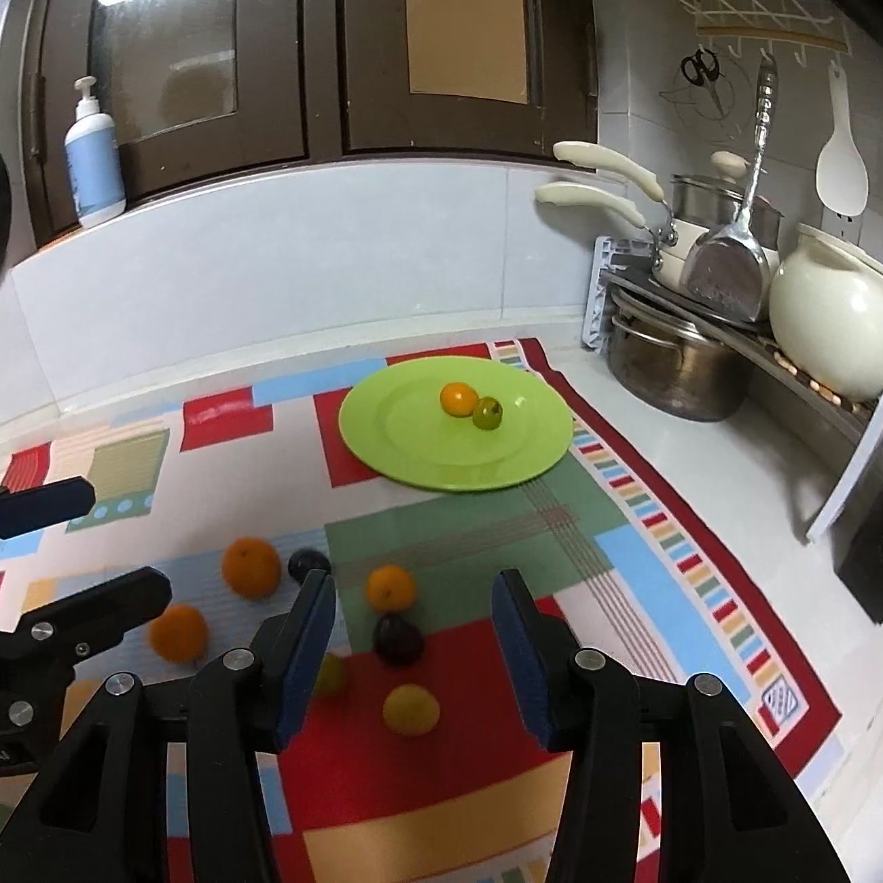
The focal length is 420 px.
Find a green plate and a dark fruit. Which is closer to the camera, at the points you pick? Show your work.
Green plate: pixel (401, 448), depth ≈ 36.8 cm
Dark fruit: pixel (399, 639), depth ≈ 21.4 cm
Compare the depths: 21.4 < 36.8
Closer: dark fruit
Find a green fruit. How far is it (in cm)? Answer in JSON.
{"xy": [487, 413], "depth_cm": 37.8}
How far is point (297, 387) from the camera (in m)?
0.448
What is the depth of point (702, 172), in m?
0.373
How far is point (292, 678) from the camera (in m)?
0.075
